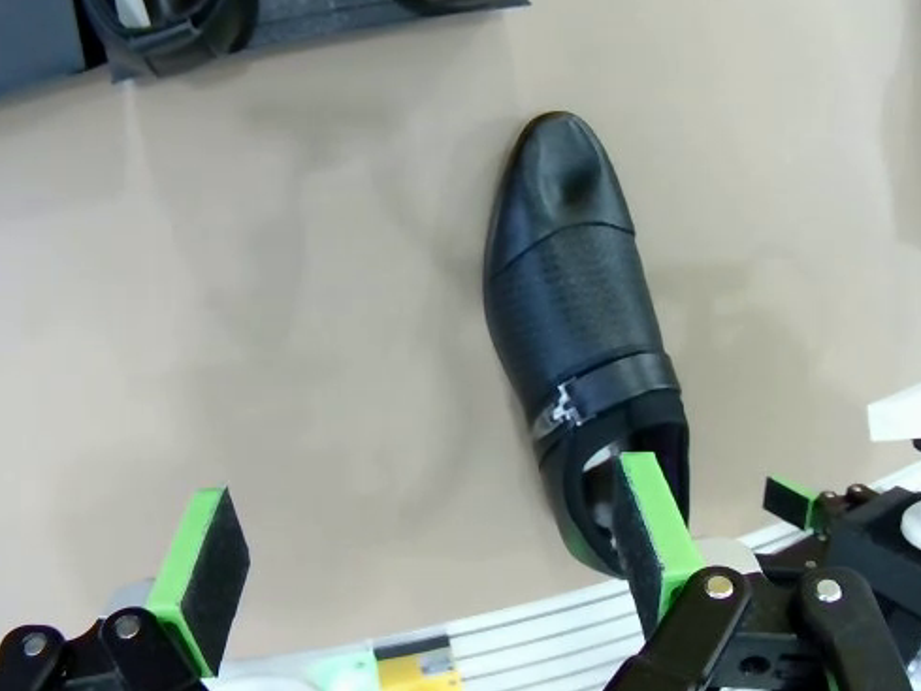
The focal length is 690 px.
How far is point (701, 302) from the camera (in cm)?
42.9
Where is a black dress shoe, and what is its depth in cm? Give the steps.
Position in the image: (569, 311)
Endpoints: (504, 366), (656, 323)
Apparent size = sqrt((656 - 504)**2 + (366 - 323)**2) = 158 px
True size ~ 9.0 cm
Distance from the camera = focal length * true size / apparent size = 690 * 9.0 / 158 = 39.3 cm
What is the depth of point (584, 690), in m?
0.64
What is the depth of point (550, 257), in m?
0.37
